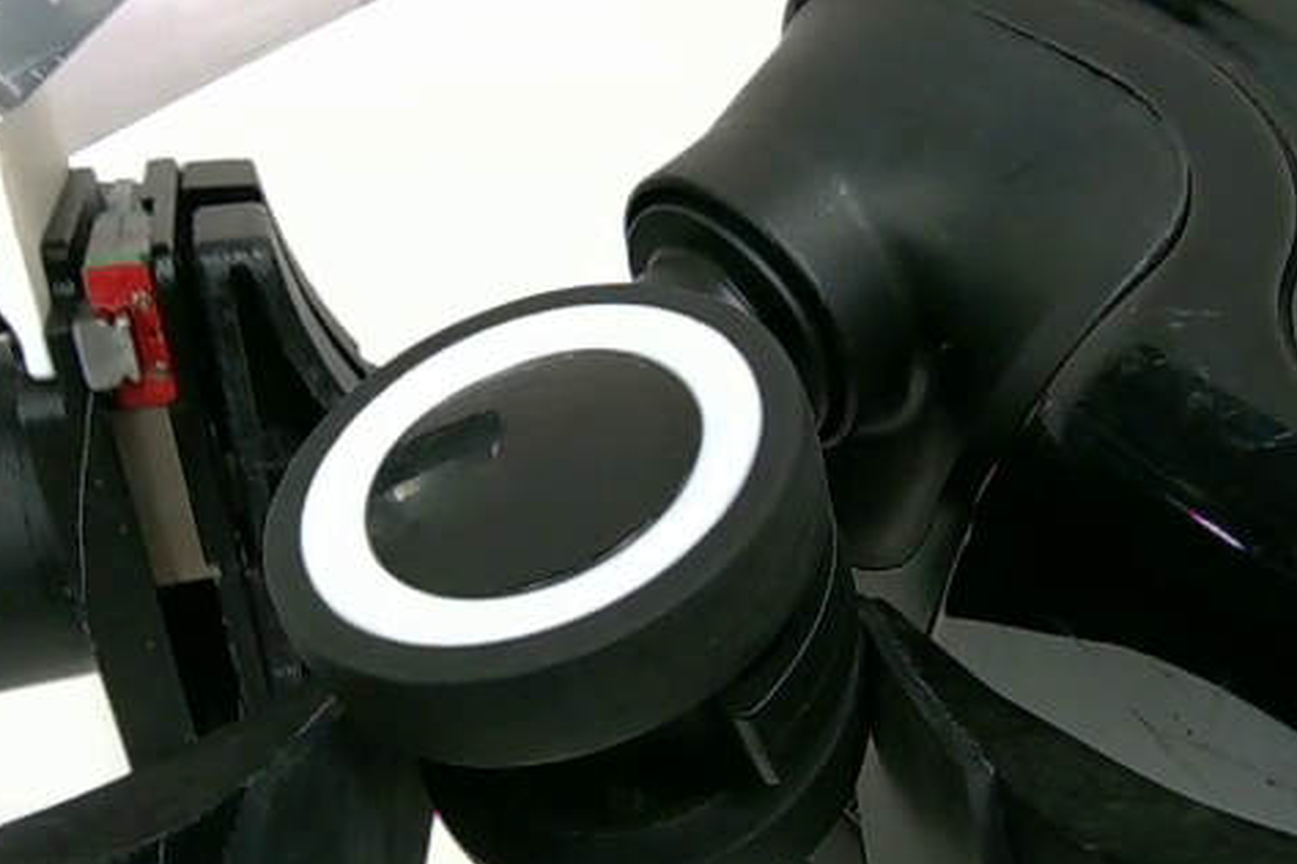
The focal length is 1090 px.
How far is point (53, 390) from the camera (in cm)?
14.9
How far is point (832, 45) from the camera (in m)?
0.210
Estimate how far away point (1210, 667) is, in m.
0.153
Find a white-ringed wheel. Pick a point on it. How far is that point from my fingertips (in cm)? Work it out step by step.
Where the fingertips would meet: pixel (649, 628), depth ≈ 14.9 cm
White-ringed wheel: pixel (527, 508), depth ≈ 10.5 cm
Ahead = object depth - fingertip depth = 10.5 - 14.9 = -4.4 cm
Right of the fingertips ≈ -1.0 cm
Down from the fingertips ≈ -1.7 cm
Total distance = √(ahead² + right² + down²) = √((-4.4)² + (-1.0)² + (-1.7)²) = 4.8 cm
